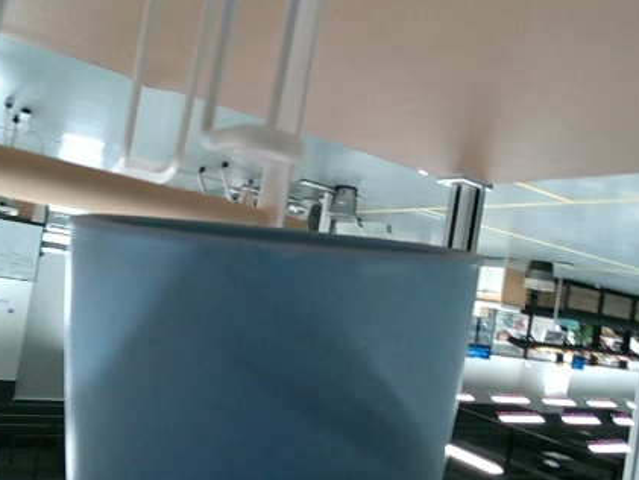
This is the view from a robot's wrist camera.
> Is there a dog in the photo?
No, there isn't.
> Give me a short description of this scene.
The view is upside down, with ceiling lights at the bottom and the floor towards the top. A large blue container fills much of the foreground, with white bars and a tan surface above it. Behind it is a big indoor space with yellow lines on a pale floor.
> The spot at pixel (292, 111) is further than the spot at pixel (377, 348) by how much? Reply in plain English.
From the viewpoint, the spot at pixel (292, 111) is farther than the spot at pixel (377, 348) by approximately 13.9 centimetres.
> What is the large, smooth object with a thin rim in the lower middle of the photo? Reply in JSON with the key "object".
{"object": "blue cup or similar container"}
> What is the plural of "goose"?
Geese.
> The cup at (264, 415) is how far from the camera? Reply in plain English.
The distance between the lens and the cup at (264, 415) is 8.6 centimetres.
